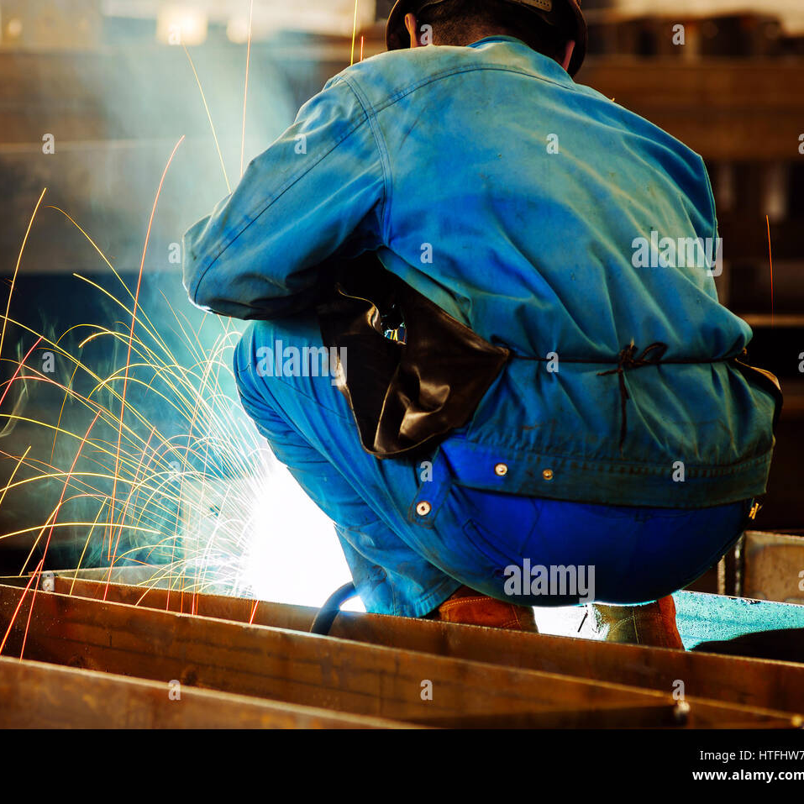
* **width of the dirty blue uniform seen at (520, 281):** 67 cm.
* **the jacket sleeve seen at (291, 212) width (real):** 18 cm.
